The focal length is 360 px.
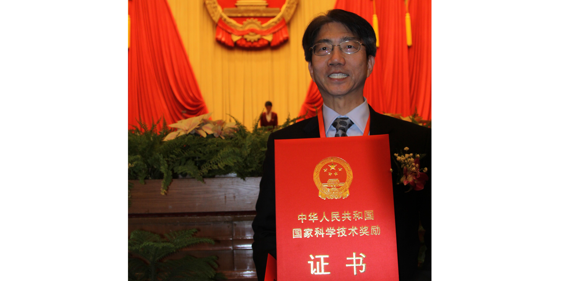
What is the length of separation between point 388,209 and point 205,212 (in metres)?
1.09

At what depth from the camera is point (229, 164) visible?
1.62 m

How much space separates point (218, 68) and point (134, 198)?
5.45 m

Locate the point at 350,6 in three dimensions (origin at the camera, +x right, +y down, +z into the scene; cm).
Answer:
(117, -223, 599)

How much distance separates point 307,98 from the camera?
21.2 ft

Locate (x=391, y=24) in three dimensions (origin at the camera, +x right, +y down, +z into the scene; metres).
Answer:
(1.79, -1.86, 5.77)

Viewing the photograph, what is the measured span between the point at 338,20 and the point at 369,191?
545 millimetres

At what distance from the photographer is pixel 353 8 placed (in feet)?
19.5

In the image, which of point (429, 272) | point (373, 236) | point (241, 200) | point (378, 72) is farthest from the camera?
point (378, 72)

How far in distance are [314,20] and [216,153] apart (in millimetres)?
879

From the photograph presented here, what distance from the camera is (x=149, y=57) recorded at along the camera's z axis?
624 centimetres

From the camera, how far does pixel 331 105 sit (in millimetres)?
1092

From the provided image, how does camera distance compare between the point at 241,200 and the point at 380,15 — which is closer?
the point at 241,200

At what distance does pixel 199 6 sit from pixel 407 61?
12.6ft

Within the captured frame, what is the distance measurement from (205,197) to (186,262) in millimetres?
312

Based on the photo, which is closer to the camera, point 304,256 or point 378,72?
point 304,256

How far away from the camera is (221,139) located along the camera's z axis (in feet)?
6.00

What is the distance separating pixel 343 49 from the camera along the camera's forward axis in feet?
3.41

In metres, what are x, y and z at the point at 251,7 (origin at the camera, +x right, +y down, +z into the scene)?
(-0.52, -2.37, 6.45)

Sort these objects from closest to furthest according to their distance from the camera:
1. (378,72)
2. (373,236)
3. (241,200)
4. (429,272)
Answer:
(373,236), (429,272), (241,200), (378,72)

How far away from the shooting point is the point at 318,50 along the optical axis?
3.47ft

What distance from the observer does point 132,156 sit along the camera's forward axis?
1626 millimetres
